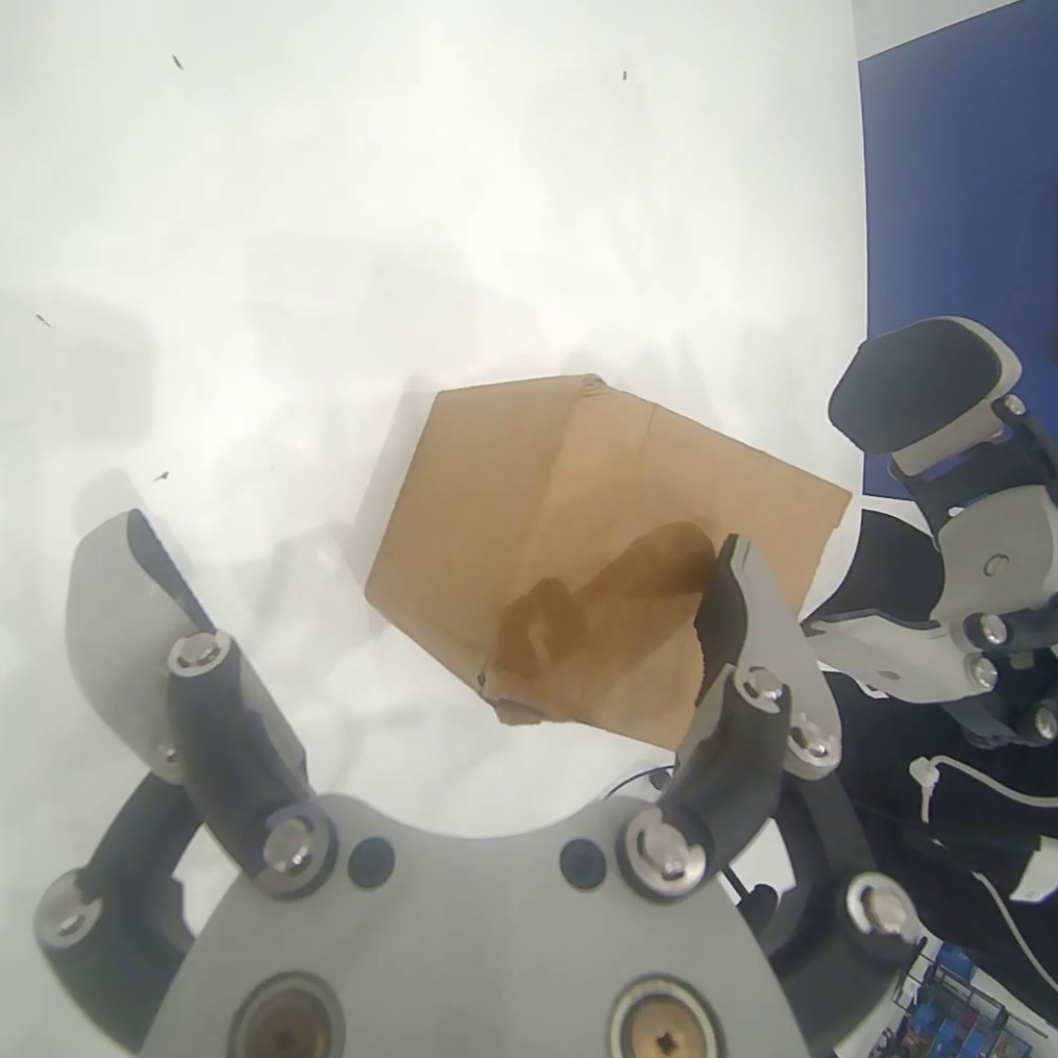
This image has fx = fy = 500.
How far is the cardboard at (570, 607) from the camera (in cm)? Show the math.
Actual span ~ 8.0 cm
Edge pixels: (519, 720), (661, 408)
Span in pixels = sqrt((661 - 519)**2 + (720 - 408)**2) = 343 px
Distance from the camera = focal length * actual span / span in pixels = 500 * 8.0 / 343 = 11.7 cm
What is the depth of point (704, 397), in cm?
26.4
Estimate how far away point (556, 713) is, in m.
0.119
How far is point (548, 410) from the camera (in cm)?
11.6
